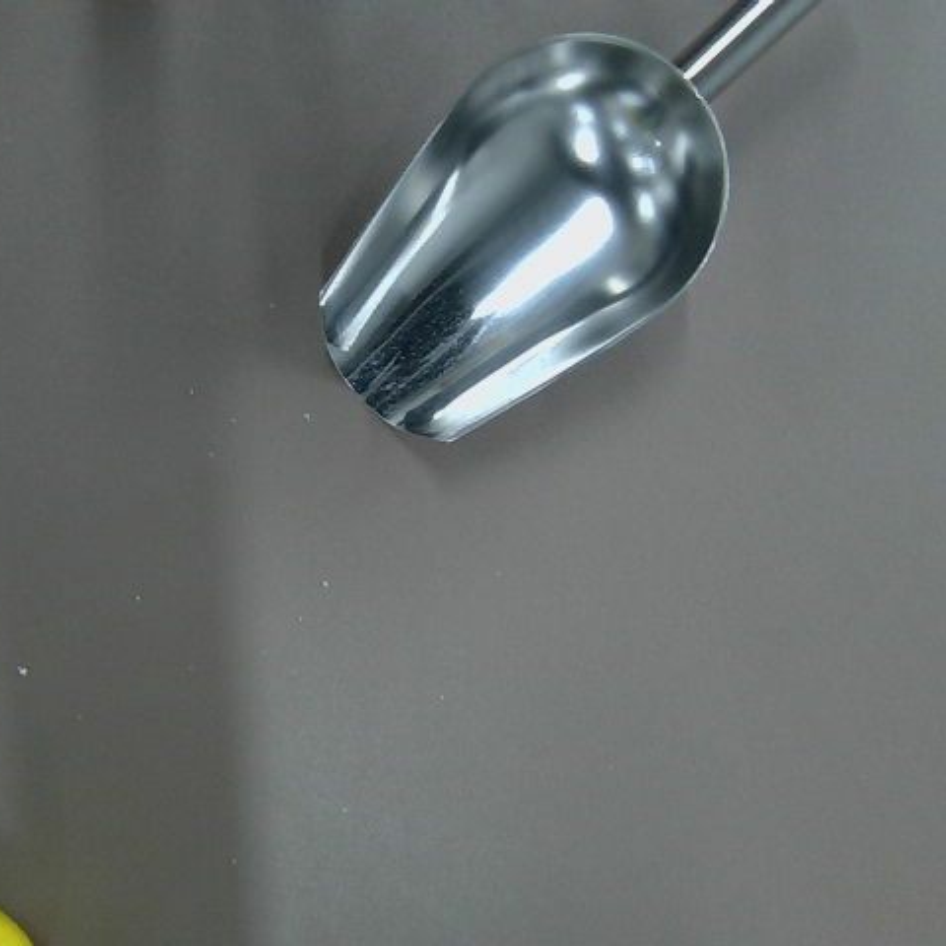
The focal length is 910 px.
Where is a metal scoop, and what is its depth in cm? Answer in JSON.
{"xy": [552, 215], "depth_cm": 31.3}
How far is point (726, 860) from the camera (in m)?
0.350
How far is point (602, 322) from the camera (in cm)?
31.2
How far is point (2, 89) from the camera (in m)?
0.335
